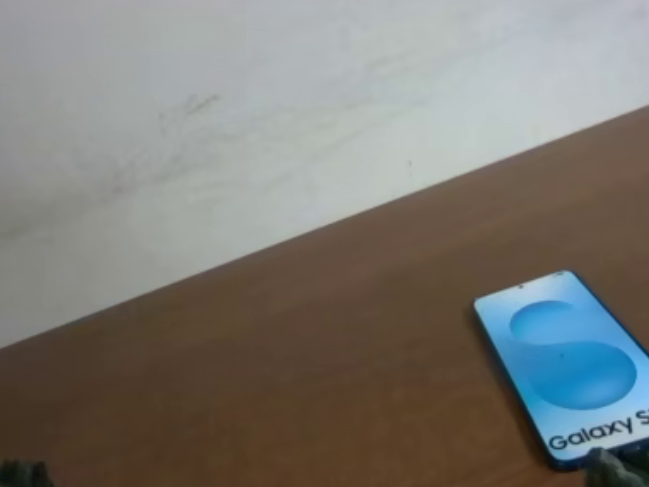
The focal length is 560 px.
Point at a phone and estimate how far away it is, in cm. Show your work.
Location: (602, 397)
Edge pixels: (520, 399), (635, 343)
Apparent size = √((635 − 520)² + (399 − 343)²) = 128 px
Physical size ≈ 7.4 cm
Distance from the camera = focal length × physical size / apparent size = 560 × 7.4 / 128 = 32.4 cm
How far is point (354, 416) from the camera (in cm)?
36.2
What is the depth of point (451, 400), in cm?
34.3
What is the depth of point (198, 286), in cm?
61.8
